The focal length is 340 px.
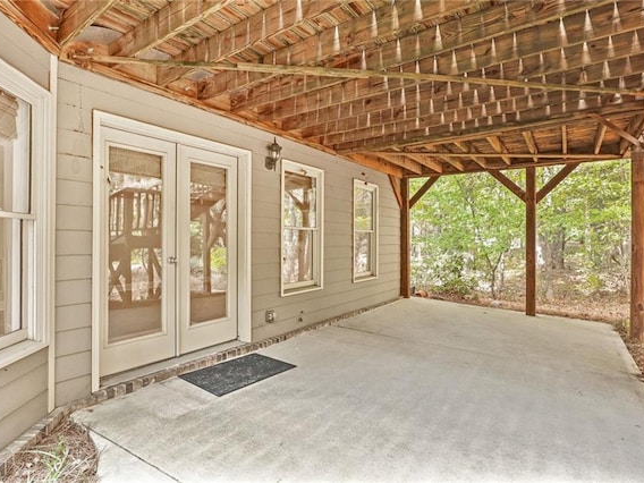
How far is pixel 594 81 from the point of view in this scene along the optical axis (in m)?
2.89

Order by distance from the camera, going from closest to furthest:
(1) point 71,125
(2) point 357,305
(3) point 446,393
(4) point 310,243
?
(1) point 71,125 < (3) point 446,393 < (4) point 310,243 < (2) point 357,305

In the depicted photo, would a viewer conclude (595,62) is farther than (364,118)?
No

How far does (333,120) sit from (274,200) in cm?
119

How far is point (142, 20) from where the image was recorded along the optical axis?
2.29 meters

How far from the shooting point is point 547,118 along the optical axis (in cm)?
378

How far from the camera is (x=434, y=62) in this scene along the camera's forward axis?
9.03 ft

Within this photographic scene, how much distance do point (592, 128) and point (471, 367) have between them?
361cm

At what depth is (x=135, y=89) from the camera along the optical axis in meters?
2.84

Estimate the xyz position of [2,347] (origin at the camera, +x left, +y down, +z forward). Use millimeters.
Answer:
(1845, 612, 1900)

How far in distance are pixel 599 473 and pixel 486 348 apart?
7.57 ft

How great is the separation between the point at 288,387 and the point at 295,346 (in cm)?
116

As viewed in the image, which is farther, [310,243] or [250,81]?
[310,243]

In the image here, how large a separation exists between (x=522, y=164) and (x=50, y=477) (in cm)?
702

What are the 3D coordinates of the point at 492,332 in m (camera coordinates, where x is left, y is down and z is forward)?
(-2.41, 1.29, 4.88)

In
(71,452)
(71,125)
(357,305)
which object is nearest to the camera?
(71,452)

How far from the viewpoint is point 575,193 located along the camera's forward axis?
7605 mm

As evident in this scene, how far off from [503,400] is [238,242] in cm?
291

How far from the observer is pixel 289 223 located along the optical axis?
465 cm

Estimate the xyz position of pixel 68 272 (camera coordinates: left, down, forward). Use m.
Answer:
(1.83, 0.22, 2.38)

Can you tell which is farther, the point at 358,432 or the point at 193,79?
the point at 193,79

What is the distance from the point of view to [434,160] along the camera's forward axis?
6.65 metres

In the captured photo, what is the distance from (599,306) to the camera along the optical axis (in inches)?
288
